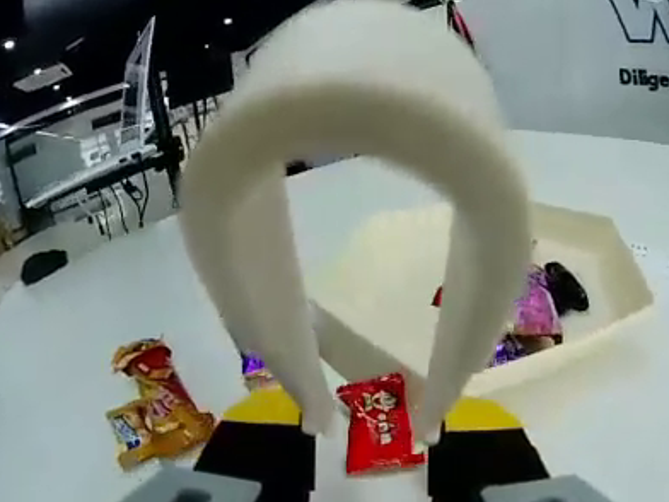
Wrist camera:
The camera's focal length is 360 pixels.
> What's the extra depth of the container at pixel column 603, row 286 beyond the red packet at pixel column 378, row 420? No need to be exact. Don't use digits.
Five centimetres
> What's the extra depth of the surface at column 642, row 128 beyond the surface at column 657, row 202? No need to be exact. Don't use digits.
One hundred twenty-six centimetres
> What's the extra depth of the surface at column 557, row 267 beyond the surface at column 101, row 432? No need to be exact. Don't use digits.
Three centimetres
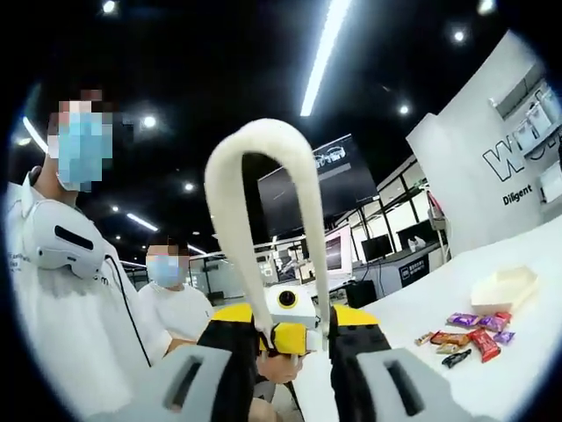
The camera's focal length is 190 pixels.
> What's the extra depth of the surface at column 385, row 169 beyond the surface at column 400, row 302? No need to be exact. Don't use digits.
Three hundred thirty-six centimetres
> What's the extra depth of the surface at column 399, row 118 beyond the surface at column 344, row 69? No need to be exact. Don't use digits.
Eighty centimetres
> What's the extra depth of the surface at column 259, row 110 beyond the surface at column 367, row 189? No need to be exact. Don't use digits.
One hundred twenty-eight centimetres
